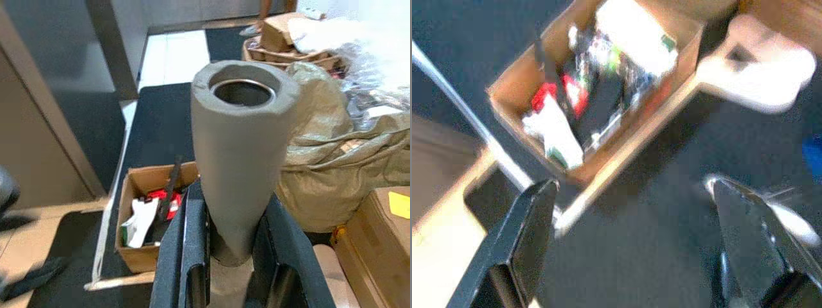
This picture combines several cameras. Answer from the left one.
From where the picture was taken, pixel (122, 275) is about 852 mm away.
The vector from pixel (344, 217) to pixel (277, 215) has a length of 826 mm.
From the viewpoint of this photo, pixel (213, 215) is 74 mm away.
